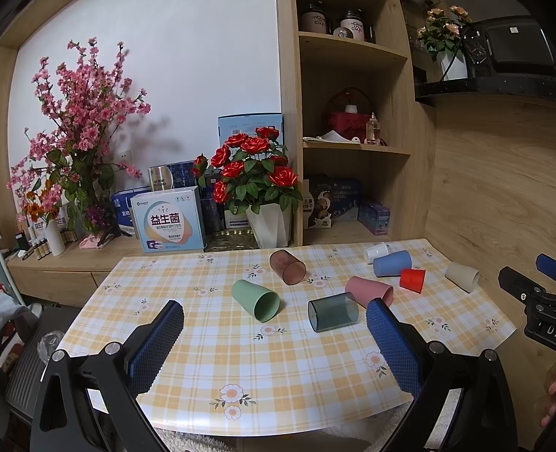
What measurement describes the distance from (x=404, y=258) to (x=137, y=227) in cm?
94.5

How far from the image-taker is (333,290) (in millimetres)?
553

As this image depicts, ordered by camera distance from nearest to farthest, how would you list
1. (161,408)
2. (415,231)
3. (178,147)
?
(161,408) < (415,231) < (178,147)

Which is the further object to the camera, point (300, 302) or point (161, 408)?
point (300, 302)

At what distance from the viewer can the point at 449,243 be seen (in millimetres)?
657

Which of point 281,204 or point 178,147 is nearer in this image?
point 281,204

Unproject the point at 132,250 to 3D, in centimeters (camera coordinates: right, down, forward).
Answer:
(-64.0, 10.2, 84.1)

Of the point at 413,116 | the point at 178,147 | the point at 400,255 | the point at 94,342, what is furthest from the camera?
the point at 178,147

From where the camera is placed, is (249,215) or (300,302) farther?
(249,215)

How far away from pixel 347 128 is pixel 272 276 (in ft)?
2.109

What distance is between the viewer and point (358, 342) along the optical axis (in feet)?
1.286

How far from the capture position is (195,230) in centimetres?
81.5

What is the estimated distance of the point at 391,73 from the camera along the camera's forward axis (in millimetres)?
674

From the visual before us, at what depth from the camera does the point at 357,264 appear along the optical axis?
2.176 ft

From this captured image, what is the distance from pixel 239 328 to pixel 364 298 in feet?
0.929

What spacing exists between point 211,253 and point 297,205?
0.338 m

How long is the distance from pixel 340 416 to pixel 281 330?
22.3 cm

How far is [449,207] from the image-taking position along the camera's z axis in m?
0.650

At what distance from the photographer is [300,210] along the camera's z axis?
0.729 m

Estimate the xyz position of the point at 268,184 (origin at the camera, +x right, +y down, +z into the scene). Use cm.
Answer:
(-2.7, -12.1, 65.8)

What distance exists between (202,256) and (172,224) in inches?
7.42

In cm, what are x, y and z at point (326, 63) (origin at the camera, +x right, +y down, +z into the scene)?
(20.7, -68.8, 76.0)

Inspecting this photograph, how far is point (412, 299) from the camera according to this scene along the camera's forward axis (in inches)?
19.31
